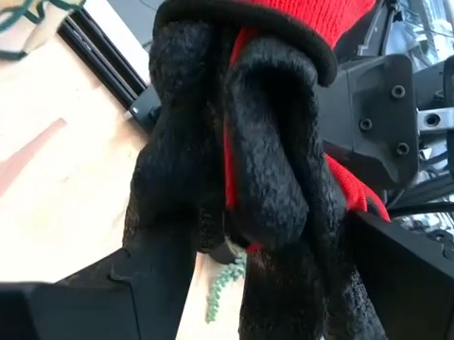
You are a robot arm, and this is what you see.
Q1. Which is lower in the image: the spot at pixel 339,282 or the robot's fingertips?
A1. the spot at pixel 339,282

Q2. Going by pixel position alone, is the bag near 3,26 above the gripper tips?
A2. yes

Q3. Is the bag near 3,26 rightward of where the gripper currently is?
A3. no

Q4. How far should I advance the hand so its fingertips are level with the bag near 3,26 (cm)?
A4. about 20.5cm

